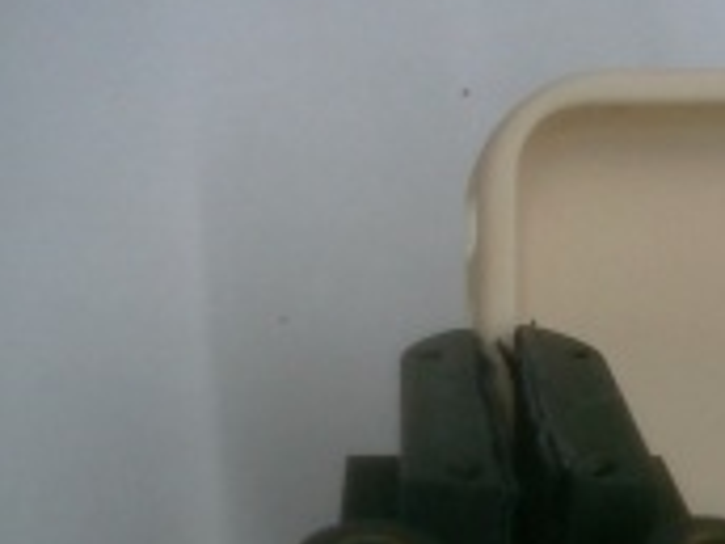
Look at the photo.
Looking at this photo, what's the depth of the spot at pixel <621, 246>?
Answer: 0.102 meters.
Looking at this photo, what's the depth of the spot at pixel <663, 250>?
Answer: 0.102 meters.
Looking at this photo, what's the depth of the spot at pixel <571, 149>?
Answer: 0.101 meters.
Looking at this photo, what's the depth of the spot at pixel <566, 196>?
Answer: 0.102 meters.
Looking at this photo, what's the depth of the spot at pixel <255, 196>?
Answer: 0.171 meters.
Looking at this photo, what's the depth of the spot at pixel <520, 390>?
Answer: 0.089 meters.
